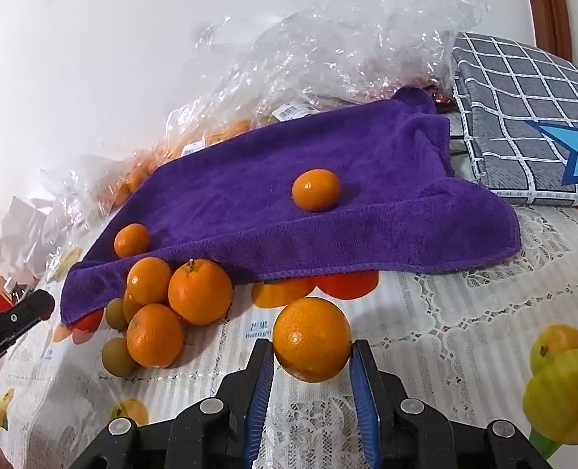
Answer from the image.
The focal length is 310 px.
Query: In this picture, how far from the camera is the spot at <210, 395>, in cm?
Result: 14.7 centimetres, roughly.
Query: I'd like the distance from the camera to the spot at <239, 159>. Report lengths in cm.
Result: It's 37.1 centimetres away.
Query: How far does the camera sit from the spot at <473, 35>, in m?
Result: Somewhere near 0.306 metres.
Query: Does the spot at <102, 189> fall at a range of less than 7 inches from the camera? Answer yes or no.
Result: no
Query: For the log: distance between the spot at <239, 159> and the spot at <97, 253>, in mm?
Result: My estimate is 200 millimetres.
